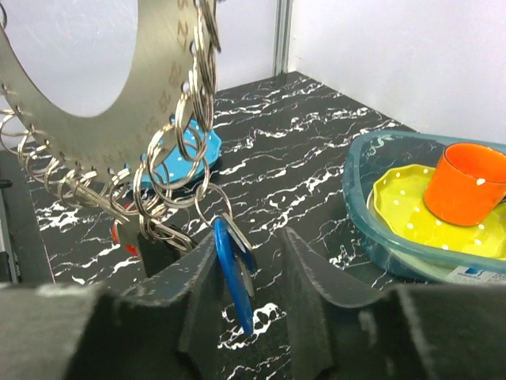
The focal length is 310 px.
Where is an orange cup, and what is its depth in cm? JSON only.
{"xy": [466, 188], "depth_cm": 38.5}
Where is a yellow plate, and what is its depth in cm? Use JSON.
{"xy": [399, 190], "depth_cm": 48.0}
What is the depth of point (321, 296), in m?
0.069
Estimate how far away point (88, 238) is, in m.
0.420
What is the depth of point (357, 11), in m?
0.664
